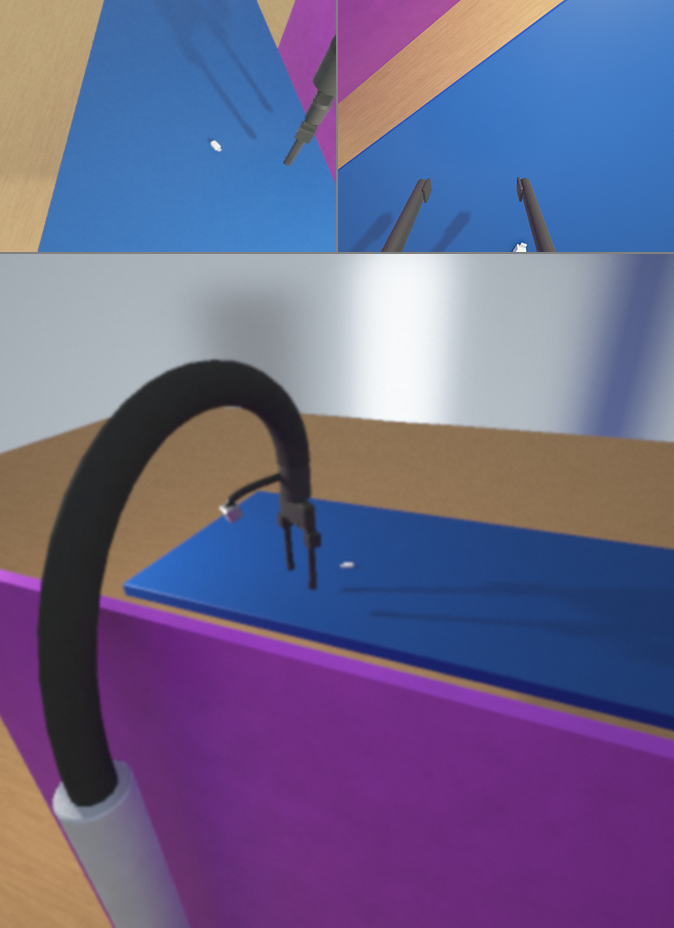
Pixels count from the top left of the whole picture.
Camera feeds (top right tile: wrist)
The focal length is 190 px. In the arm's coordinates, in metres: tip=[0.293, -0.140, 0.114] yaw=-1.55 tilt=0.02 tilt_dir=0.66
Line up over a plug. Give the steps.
Plug: at (520, 248)
Going straight down, the gripper lands at: (476, 158)
Gap right in the image ≈ 0.055 m
Gap up in the image ≈ -0.129 m
Image right, in the arm's axes = (cos(yaw), sin(yaw)) = (cos(-1.55), sin(-1.55)) = (0.021, -1.000)
Image up, in the arm's axes = (-sin(yaw), cos(yaw)) = (1.000, 0.021)
Move = gap right · image right + gap up · image up = 0.055 · (0.021, -1.000) + (-0.129) · (1.000, 0.021) = (-0.128, -0.058) m
New position = tip + move = (0.293, -0.140) + (-0.128, -0.058) = (0.165, -0.198) m
Length of the move = √((-0.128)² + (-0.058)²) = 0.141 m
Lined up before the move (within 0.02 m)? 0.141 ≥ 0.02, so no
